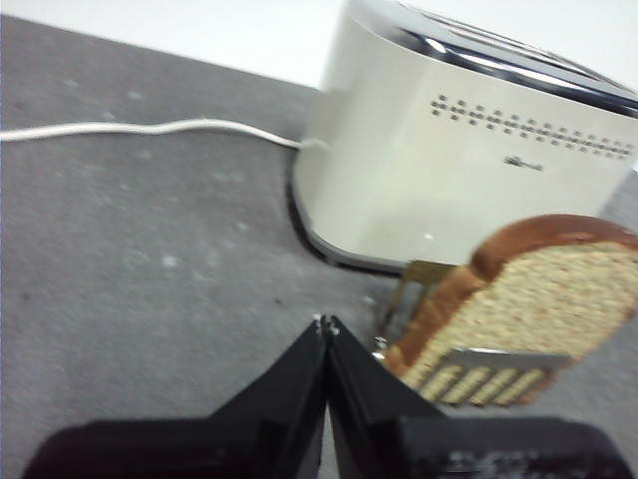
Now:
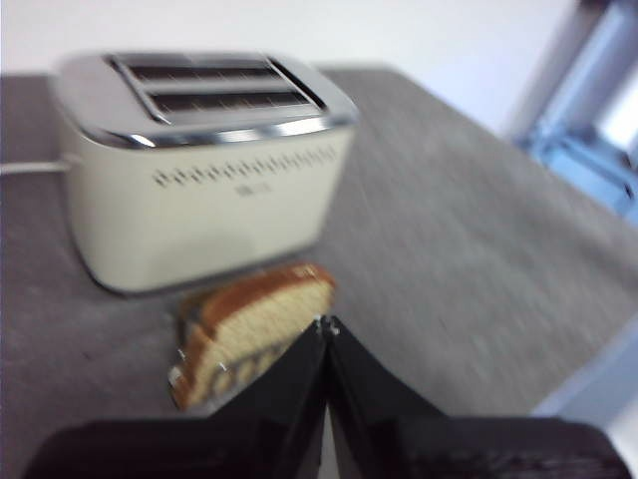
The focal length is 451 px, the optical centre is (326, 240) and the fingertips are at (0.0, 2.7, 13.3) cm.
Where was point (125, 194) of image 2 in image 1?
[390, 113]
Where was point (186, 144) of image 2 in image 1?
[482, 68]
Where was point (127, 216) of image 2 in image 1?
[379, 145]
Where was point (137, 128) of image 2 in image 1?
[431, 32]
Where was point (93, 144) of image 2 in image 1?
[382, 41]
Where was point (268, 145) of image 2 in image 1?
[565, 107]
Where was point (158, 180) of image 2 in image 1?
[434, 104]
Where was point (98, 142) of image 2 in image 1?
[389, 39]
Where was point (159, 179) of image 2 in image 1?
[436, 104]
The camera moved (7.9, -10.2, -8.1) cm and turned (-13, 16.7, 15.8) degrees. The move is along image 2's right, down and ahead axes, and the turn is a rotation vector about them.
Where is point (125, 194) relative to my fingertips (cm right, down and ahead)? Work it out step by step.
Same point in image 1: (390, 113)
Lens distortion: small
With the camera's turn undone = (390, 113) rotated by (13, -16.7, -15.8) degrees = (202, -5)
Disparity in y = -5 - 194 = -199 px
Pixels from centre = -5 - 240 = -245 px
Depth = (focal length * move down - pixels from centre * move ahead) / disparity = (451 * (-10.2) - (-245) * (-8.1)) / (-199) = (-4600.2 - 1984.5) / (-199) = -6584.7 / (-199) = 33.1 cm
Right of the camera = (x - centre x) * depth / focal length = (125 - 326) * 33.1 / 451 = -14.8 cm
Down from the camera = (y - centre y) * depth / focal length = (194 - 240) * 33.1 / 451 = -3.4 cm
From the fingertips = (right, down, depth) - fingertips = (-14.8, -3.4, 33.1) - (0.0, 2.7, 13.3) = (-14.8, -6.1, 19.8) cm
Between the fingers? no
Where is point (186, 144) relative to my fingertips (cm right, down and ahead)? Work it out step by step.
Same point in image 1: (482, 68)
Lens distortion: small
With the camera's turn undone = (482, 68) rotated by (13, -16.7, -15.8) degrees = (286, -73)
Disparity in y = -73 - 144 = -217 px
Pixels from centre = -73 - 240 = -313 px
Depth = (focal length * move down - pixels from centre * move ahead) / disparity = (451 * (-10.2) - (-313) * (-8.1)) / (-217) = (-4600.2 - 2535.3) / (-217) = -7135.5 / (-217) = 32.9 cm
Right of the camera = (x - centre x) * depth / focal length = (186 - 326) * 32.9 / 451 = -10.2 cm
Down from the camera = (y - centre y) * depth / focal length = (144 - 240) * 32.9 / 451 = -7.0 cm
From the fingertips = (right, down, depth) - fingertips = (-10.2, -7.0, 32.9) - (0.0, 2.7, 13.3) = (-10.2, -9.7, 19.6) cm
Between the fingers? no
